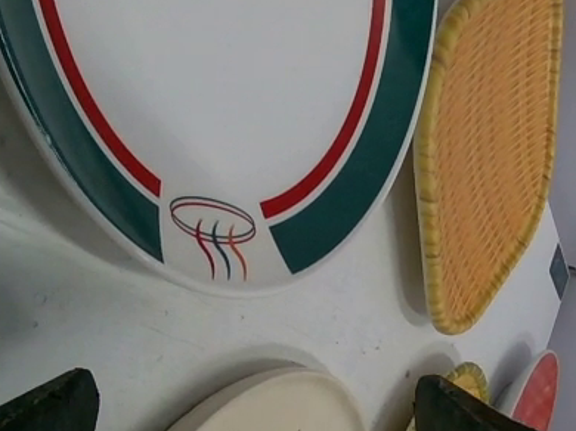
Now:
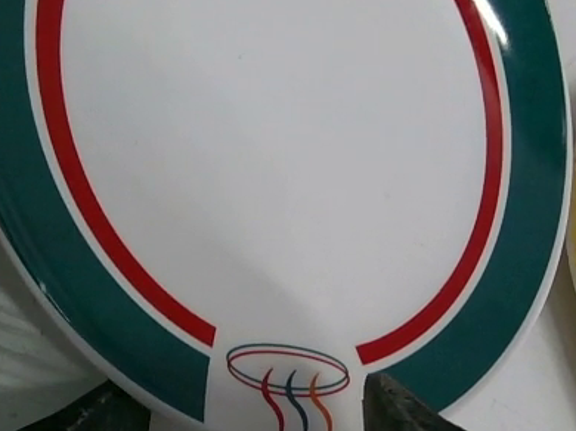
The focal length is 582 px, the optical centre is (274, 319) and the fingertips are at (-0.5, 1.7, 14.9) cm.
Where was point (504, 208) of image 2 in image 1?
[375, 92]
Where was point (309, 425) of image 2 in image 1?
[231, 268]
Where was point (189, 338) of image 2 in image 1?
[142, 188]
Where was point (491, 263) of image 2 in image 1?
[360, 139]
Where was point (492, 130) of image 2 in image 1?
[376, 17]
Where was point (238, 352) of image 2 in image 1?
[177, 203]
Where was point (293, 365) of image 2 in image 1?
[216, 216]
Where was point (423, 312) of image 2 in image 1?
[308, 176]
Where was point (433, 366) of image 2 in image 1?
[313, 224]
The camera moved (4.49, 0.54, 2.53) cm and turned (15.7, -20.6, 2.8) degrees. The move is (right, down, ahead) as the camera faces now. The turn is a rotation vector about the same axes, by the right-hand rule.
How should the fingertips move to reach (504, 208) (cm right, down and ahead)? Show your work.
Same point in image 1: (375, 92)
Lens distortion: small
Corrected for the turn = (375, 92) rotated by (-15.7, 20.6, -2.8) degrees = (591, 236)
Shift in x = 591 - 504 = 87 px
Pixels from centre = 591 - 274 = 317 px
Depth = (focal length · move right - pixels from centre · move ahead) / shift = (582 · 4.49 - 317 · 2.53) / 87 = (2613.18 - 802.01) / 87 = 1811.17 / 87 = 20.8 cm
Right of the camera = (x - centre x) · depth / focal length = (504 - 274) · 20.8 / 582 = 8.2 cm
Down from the camera = (y - centre y) · depth / focal length = (208 - 319) · 20.8 / 582 = -4.0 cm
Offset = (right, down, depth) - fingertips = (8.2, -4.0, 20.8) - (-0.5, 1.7, 14.9) = (8.7, -5.7, 5.9) cm
Between the fingers? no
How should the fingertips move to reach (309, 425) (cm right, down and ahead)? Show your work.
Same point in image 1: (231, 268)
Lens distortion: small
Corrected for the turn = (231, 268) rotated by (-15.7, 20.6, -2.8) degrees = (449, 429)
Shift in x = 449 - 309 = 140 px
Pixels from centre = 449 - 274 = 175 px
Depth = (focal length · move right - pixels from centre · move ahead) / shift = (582 · 4.49 - 175 · 2.53) / 140 = (2613.18 - 442.75) / 140 = 2170.43 / 140 = 15.5 cm
Right of the camera = (x - centre x) · depth / focal length = (309 - 274) · 15.5 / 582 = 0.9 cm
Down from the camera = (y - centre y) · depth / focal length = (425 - 319) · 15.5 / 582 = 2.8 cm
Offset = (right, down, depth) - fingertips = (0.9, 2.8, 15.5) - (-0.5, 1.7, 14.9) = (1.4, 1.1, 0.6) cm
Between the fingers? maybe
